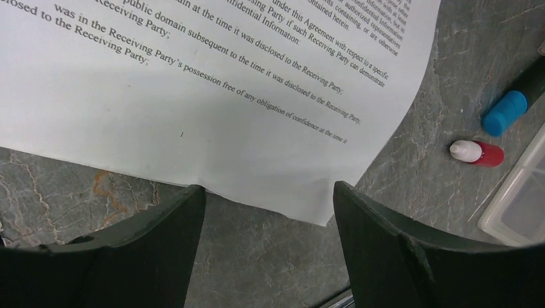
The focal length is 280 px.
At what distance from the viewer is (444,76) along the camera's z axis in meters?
0.203

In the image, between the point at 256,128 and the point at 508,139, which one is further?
the point at 508,139

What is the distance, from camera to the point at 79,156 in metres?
0.123

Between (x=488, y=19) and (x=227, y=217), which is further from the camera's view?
(x=488, y=19)

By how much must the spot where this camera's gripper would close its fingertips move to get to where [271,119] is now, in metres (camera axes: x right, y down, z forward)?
(0.002, -0.036, 0.003)

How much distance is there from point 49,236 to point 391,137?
21.1cm

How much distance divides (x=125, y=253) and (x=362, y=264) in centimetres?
8.0

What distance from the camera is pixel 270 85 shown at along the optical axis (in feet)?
0.475

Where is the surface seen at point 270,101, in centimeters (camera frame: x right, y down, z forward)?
(0.0, -2.9, 14.8)

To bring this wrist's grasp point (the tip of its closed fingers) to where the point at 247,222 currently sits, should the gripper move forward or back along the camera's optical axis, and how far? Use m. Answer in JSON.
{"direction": "forward", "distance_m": 0.025}

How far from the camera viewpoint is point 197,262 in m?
0.170

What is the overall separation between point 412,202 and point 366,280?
0.554 ft

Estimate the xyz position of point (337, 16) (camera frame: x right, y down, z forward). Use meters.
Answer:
(0.035, -0.074, 0.147)

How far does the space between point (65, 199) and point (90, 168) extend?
0.019 meters

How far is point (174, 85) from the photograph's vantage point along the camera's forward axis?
12.6 centimetres

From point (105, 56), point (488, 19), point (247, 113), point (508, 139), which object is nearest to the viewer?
point (105, 56)

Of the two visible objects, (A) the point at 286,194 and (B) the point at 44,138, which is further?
(A) the point at 286,194

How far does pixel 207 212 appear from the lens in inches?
6.32

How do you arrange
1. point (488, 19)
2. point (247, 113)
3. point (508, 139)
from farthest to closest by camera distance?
point (508, 139), point (488, 19), point (247, 113)

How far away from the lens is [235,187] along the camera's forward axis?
159mm

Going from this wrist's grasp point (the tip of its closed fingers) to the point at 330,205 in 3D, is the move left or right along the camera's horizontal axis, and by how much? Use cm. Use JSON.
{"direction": "right", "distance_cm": 4.3}

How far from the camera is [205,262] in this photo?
0.565 ft

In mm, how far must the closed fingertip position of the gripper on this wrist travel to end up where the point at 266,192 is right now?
20

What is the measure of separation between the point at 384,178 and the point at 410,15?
0.114 metres

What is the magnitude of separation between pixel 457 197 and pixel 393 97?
5.93 inches

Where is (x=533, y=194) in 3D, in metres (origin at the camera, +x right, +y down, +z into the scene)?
(0.263, 0.040, 0.276)

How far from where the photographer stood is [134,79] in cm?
11.9
